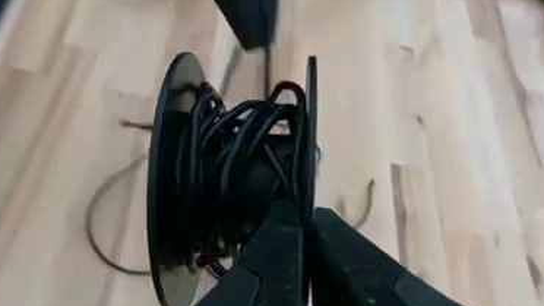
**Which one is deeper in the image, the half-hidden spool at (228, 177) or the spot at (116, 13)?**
The spot at (116, 13).

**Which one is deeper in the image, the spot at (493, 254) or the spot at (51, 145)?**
The spot at (493, 254).

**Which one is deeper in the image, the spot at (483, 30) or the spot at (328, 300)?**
The spot at (483, 30).

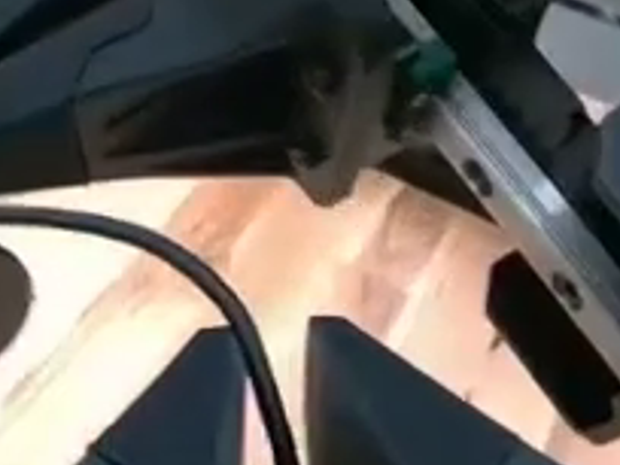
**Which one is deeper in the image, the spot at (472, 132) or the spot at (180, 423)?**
The spot at (472, 132).

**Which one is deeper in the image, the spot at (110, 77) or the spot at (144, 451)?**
The spot at (110, 77).

